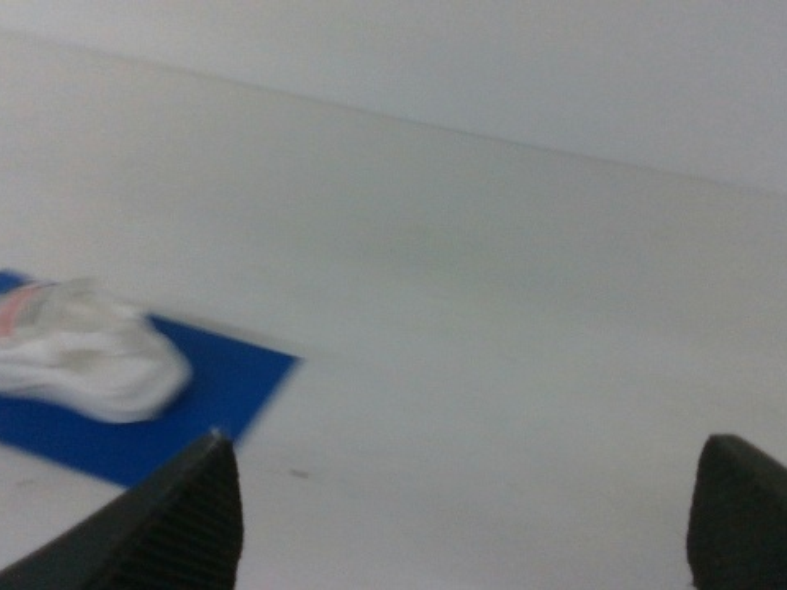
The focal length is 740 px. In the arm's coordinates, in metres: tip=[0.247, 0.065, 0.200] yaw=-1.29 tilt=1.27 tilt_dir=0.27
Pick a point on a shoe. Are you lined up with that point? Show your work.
Shoe: at (58, 348)
Spot straight below the gripper: below the image
Gap right in the image: about -0.169 m
Gap up in the image: about 0.181 m
Image right, in the arm's axes = (cos(yaw), sin(yaw)) = (cos(-1.29), sin(-1.29)) = (0.277, -0.961)
Image up, in the arm's axes = (-sin(yaw), cos(yaw)) = (0.961, 0.277)
Move = gap right * image right + gap up * image up = -0.169 * (0.277, -0.961) + 0.181 * (0.961, 0.277) = (0.127, 0.213) m
Target = tip + move = (0.247, 0.065) + (0.127, 0.213) = (0.374, 0.278) m
Length of the move = sqrt(0.127^2 + 0.213^2) = 0.248 m
Lined up (within 0.02 m)? 0.248 >= 0.02, so no
